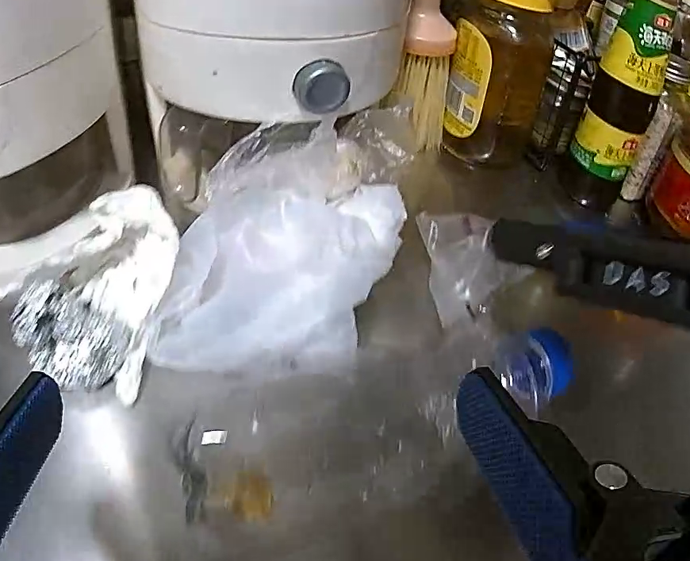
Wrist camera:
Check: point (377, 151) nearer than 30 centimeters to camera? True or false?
True
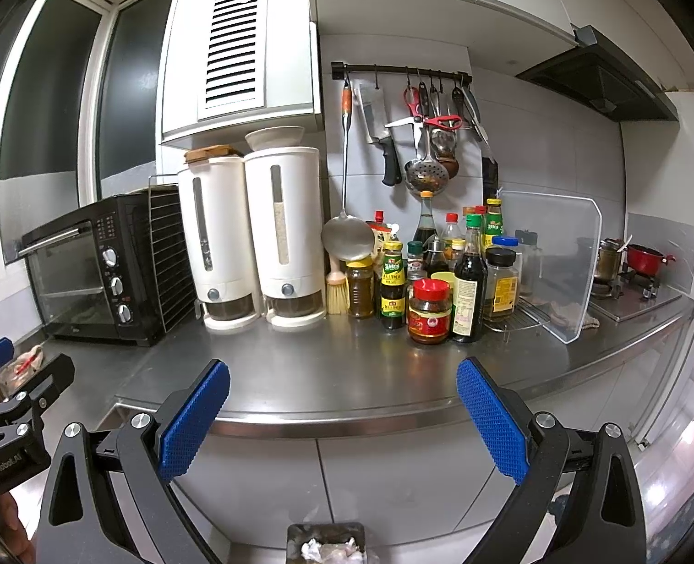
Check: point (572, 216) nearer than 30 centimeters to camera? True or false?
False
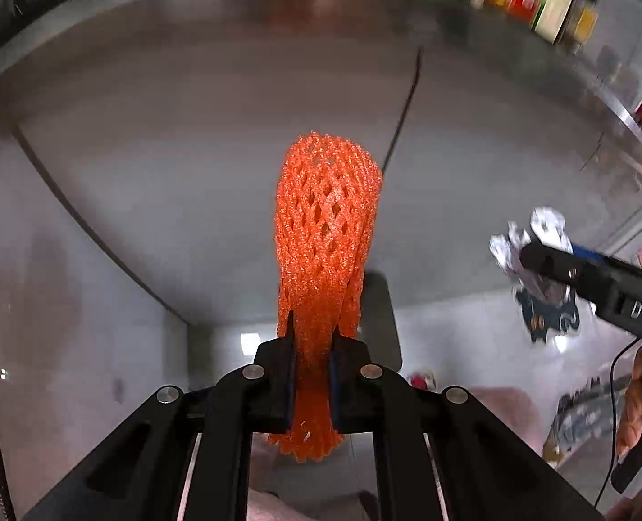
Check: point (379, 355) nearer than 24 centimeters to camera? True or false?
False
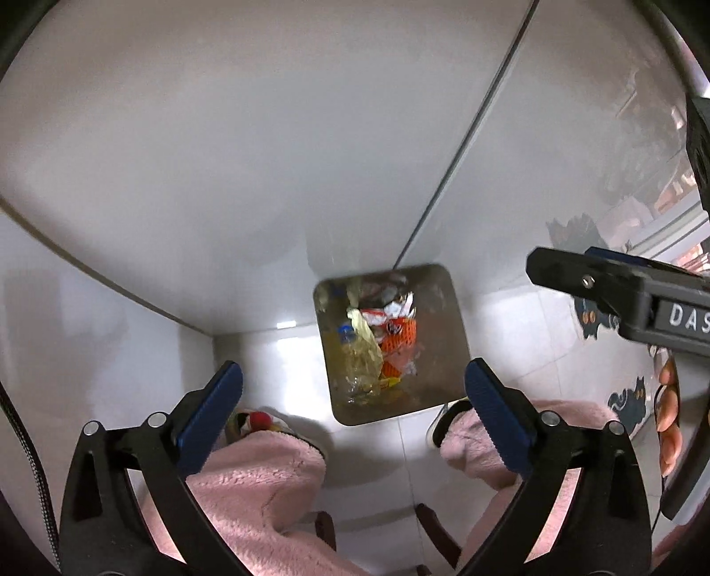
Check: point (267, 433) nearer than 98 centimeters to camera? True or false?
True
